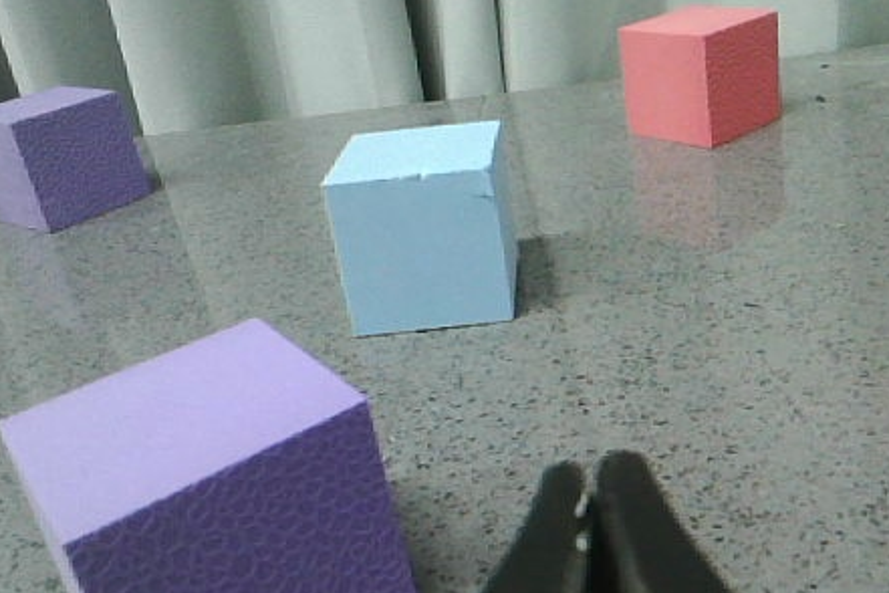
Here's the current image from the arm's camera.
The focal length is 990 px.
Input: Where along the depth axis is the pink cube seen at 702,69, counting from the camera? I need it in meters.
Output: about 0.503m
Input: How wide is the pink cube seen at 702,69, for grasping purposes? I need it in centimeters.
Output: about 8.3cm
